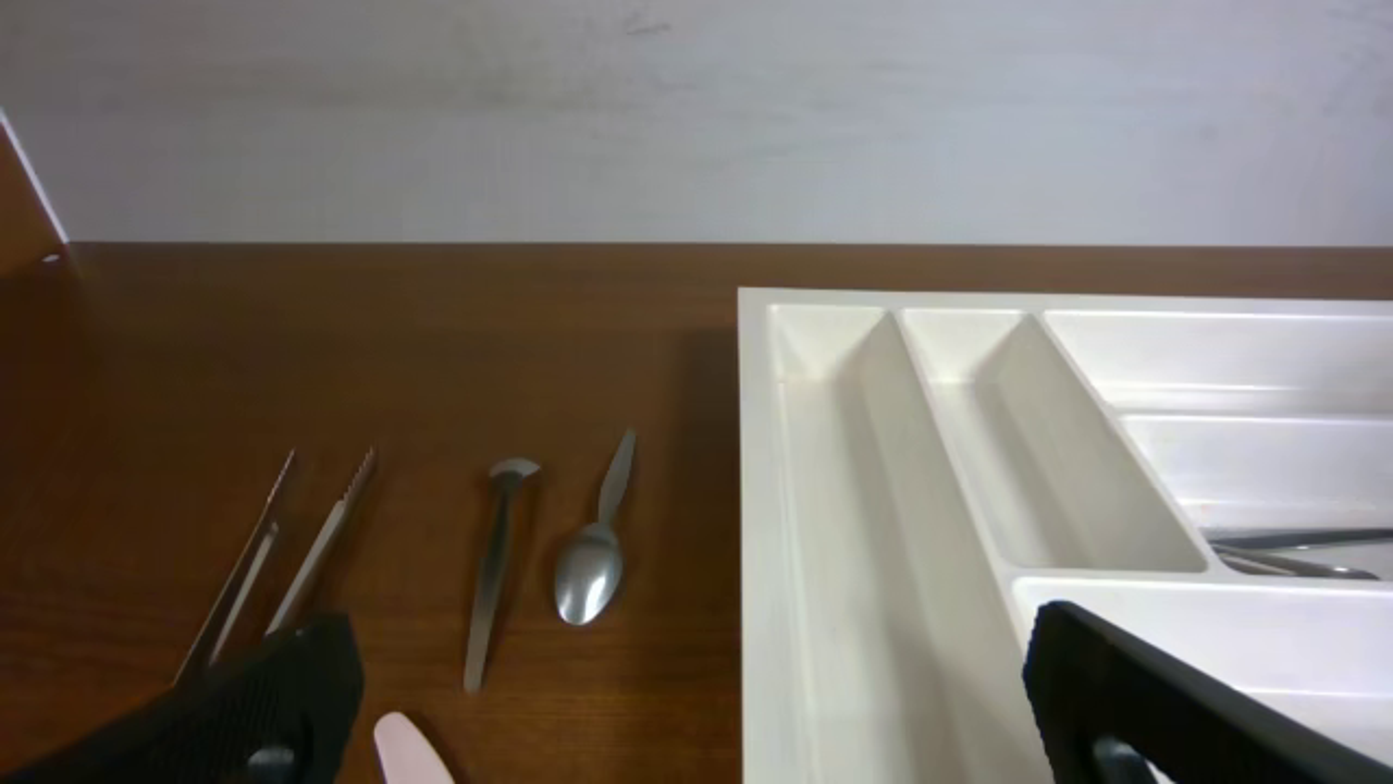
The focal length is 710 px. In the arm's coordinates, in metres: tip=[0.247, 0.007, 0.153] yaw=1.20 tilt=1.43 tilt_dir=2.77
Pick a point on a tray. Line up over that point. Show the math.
Tray: pixel (1004, 443)
Spot straight below the gripper: below the image
Gap right in the image ≈ 0.173 m
Gap up in the image ≈ 0.253 m
Image right, in the arm's axes = (cos(yaw), sin(yaw)) = (cos(1.20), sin(1.20)) = (0.362, 0.932)
Image up, in the arm's axes = (-sin(yaw), cos(yaw)) = (-0.932, 0.362)
Move = gap right * image right + gap up * image up = 0.173 * (0.362, 0.932) + 0.253 * (-0.932, 0.362) = (-0.173, 0.253) m
New position = tip + move = (0.247, 0.007) + (-0.173, 0.253) = (0.074, 0.260) m
Distance to move = sqrt((-0.173)^2 + 0.253^2) = 0.306 m
Lined up already (within 0.02 m)? 0.306 >= 0.02, so no
